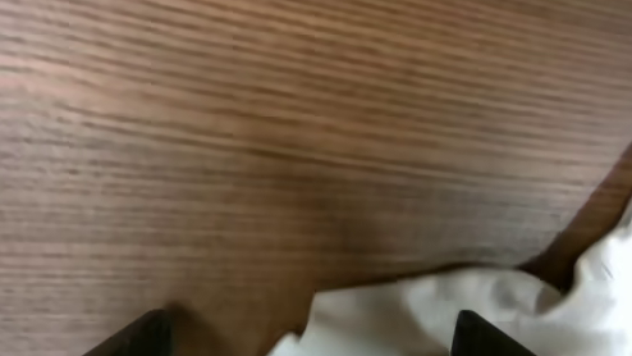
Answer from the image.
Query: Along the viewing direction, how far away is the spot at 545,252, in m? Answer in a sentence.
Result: Looking through the camera, the spot at 545,252 is about 0.120 meters away.
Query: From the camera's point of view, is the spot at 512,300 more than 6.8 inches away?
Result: No.
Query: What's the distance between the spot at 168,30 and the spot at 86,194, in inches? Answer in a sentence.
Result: The spot at 168,30 and the spot at 86,194 are 1.7 inches apart.
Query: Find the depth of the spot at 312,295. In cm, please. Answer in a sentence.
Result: Along the camera's viewing axis, the spot at 312,295 is 10.7 centimeters out.
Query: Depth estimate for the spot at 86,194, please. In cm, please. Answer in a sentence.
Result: The z-distance from the camera to the spot at 86,194 is 9.5 centimeters.
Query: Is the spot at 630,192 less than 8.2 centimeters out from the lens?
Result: No.
